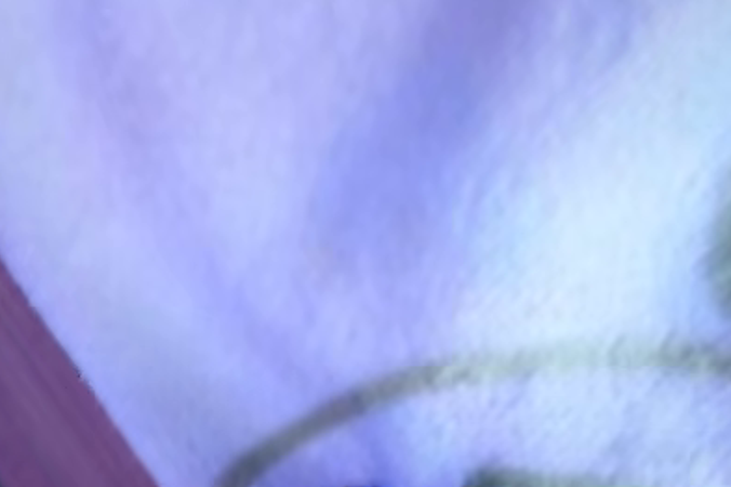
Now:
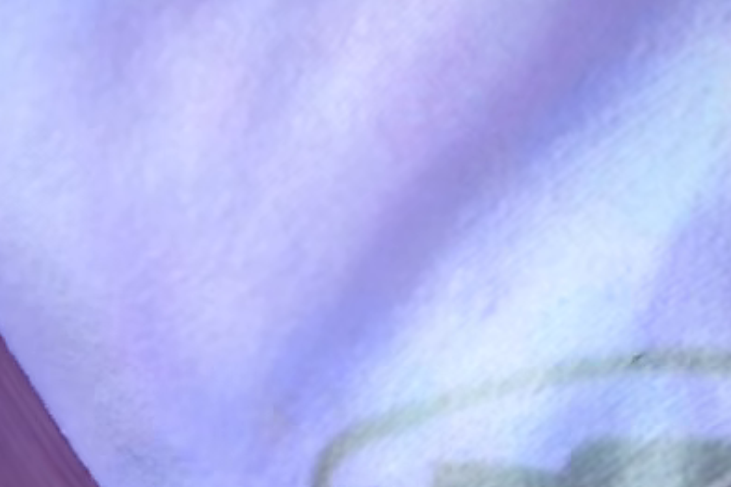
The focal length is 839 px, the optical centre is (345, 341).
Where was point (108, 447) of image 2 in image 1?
[66, 299]
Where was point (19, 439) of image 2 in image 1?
out of view
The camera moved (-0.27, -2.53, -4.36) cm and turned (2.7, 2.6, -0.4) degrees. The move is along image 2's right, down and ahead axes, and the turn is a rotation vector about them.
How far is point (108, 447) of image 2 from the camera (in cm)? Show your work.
Same point in image 1: (66, 299)
Lens distortion: small
Corrected for the turn = (66, 299) rotated by (-2.7, -2.6, 0.4) degrees = (24, 336)
Disparity in y = 336 − 447 = -111 px
Pixels from centre = 336 − 341 = -5 px
Depth = (focal length × move down − pixels from centre × move ahead) ÷ disparity = (839 × (-2.53) − (-5) × (-4.36)) ÷ (-111) = (-2122.67 − 21.8) ÷ (-111) = -2144.47 ÷ (-111) = 19.3 cm
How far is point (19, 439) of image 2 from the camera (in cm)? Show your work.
Same point in image 1: out of view, so can't triangulate
Estimated depth ≈ 20.4 cm
